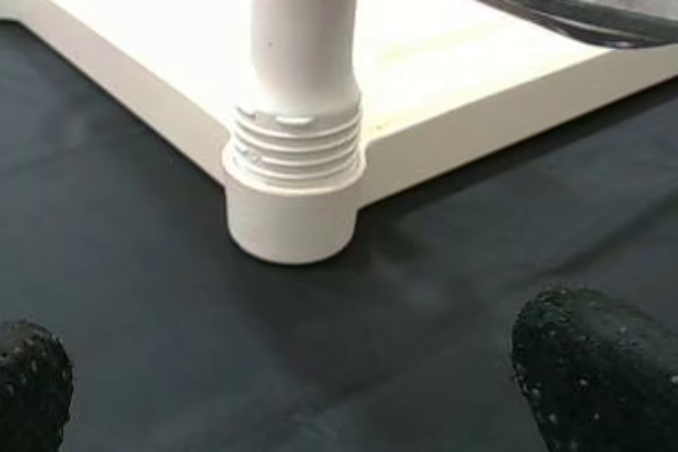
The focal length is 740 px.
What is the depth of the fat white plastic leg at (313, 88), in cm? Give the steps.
True size ≈ 4.0 cm
Edge pixels: (245, 81), (359, 94)
Size in the image = √((359 − 245)² + (94 − 81)²) = 115 px
Distance from the camera = focal length × true size ÷ size in the image = 740 × 4.0 ÷ 115 = 25.7 cm
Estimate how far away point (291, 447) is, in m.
0.210
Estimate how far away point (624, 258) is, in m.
0.283
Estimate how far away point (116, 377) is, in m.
0.231
